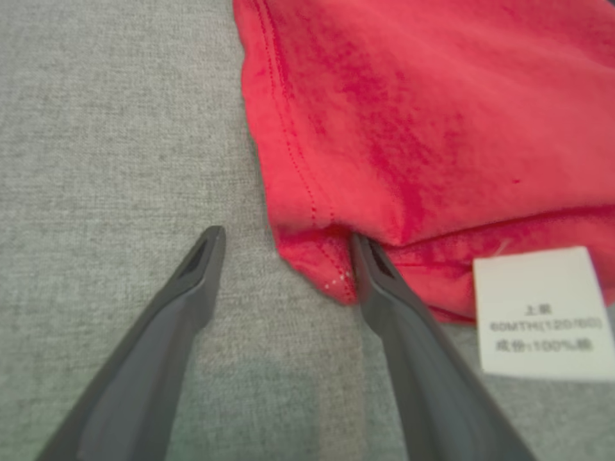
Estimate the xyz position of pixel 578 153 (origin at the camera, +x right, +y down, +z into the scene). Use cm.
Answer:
(7.6, -2.2, 9.2)

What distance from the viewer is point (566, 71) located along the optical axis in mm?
115

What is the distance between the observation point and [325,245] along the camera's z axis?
10.0 centimetres

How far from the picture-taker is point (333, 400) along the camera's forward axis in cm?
8.5

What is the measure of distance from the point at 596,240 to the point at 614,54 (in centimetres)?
11.3

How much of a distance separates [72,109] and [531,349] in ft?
0.490

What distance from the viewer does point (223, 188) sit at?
99mm

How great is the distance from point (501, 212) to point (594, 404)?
76 mm

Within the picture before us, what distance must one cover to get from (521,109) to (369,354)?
8.8 cm

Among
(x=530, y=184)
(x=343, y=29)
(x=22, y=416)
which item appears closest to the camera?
(x=22, y=416)

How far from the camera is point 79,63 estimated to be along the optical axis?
10.5 cm

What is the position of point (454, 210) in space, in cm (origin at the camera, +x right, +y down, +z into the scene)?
(4.2, -0.6, 9.4)

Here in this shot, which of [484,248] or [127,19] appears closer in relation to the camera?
[484,248]

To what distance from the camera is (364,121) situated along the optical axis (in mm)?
106

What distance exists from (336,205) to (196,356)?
57mm

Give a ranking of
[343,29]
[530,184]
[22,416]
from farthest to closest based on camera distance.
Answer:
[343,29]
[530,184]
[22,416]

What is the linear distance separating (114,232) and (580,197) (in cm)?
12.6

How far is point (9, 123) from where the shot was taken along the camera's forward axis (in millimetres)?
88

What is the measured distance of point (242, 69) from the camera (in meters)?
0.119

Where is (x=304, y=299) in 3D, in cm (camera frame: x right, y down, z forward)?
(-0.1, 2.0, 9.2)

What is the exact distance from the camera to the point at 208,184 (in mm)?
98

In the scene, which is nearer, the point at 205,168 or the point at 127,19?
the point at 205,168

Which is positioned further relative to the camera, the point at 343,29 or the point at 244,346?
the point at 343,29
